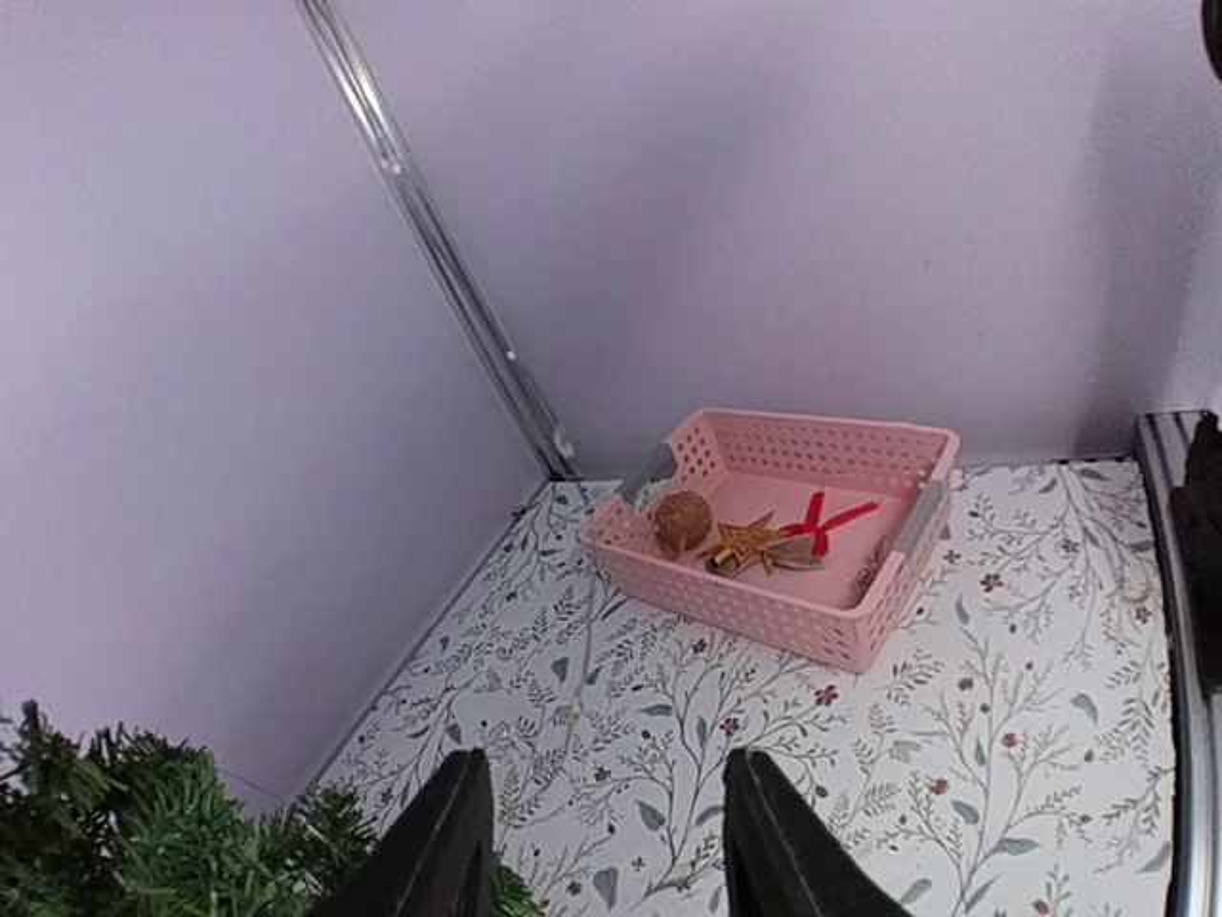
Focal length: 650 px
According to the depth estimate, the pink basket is 68 centimetres from the camera.
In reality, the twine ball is 6 centimetres wide.
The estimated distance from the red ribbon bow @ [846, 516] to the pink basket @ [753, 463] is 13 centimetres.
